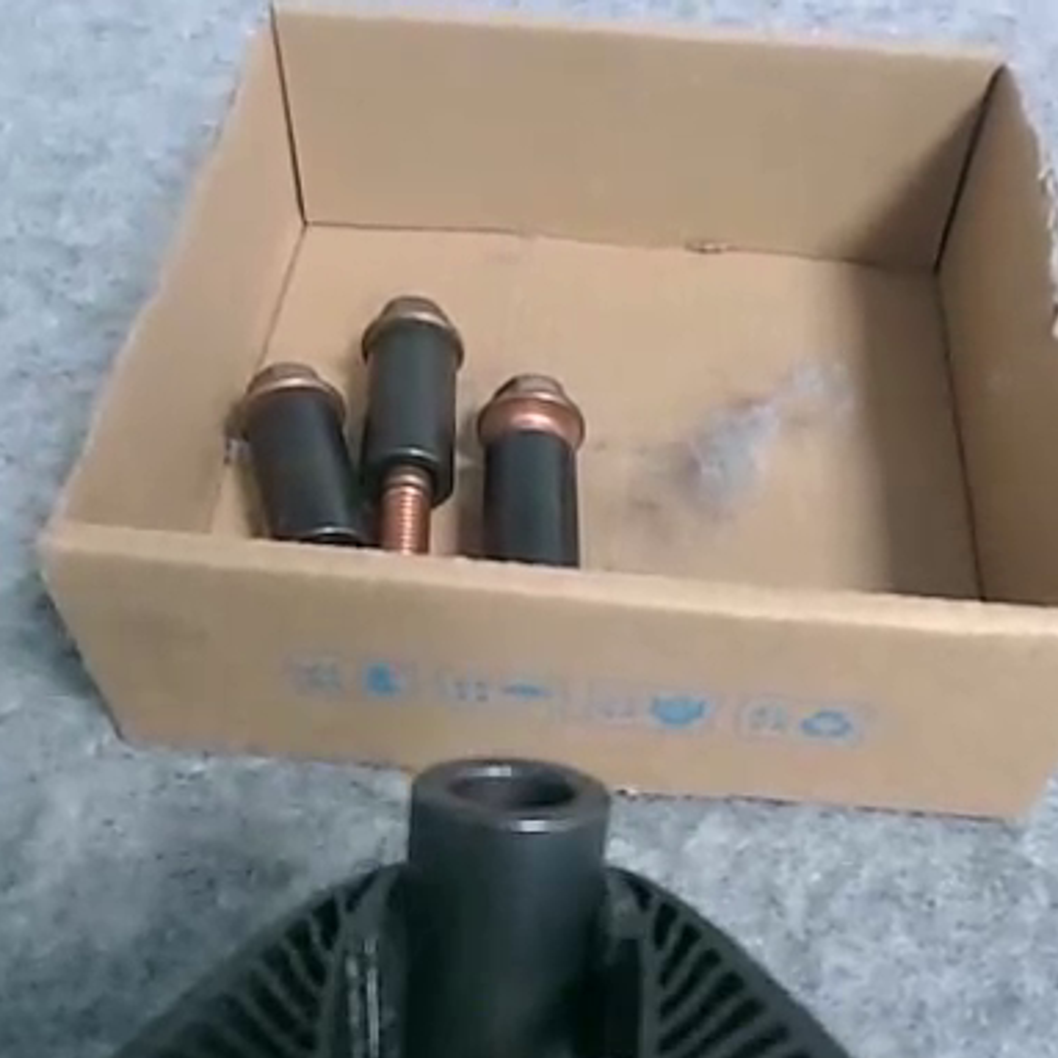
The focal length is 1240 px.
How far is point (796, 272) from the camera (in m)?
0.288
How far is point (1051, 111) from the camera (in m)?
0.336
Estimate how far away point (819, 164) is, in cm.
27.1
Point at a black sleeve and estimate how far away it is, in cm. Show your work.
Position in the image: (498, 915)
Endpoints: (375, 951), (595, 980)
Size in the image = √((595 − 375)² + (980 − 951)²) = 222 px
Real size ≈ 2.1 cm
Depth = focal length × real size ÷ size in the image = 1240 × 2.1 ÷ 222 = 11.7 cm
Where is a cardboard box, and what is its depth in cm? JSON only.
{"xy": [589, 705], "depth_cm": 18.6}
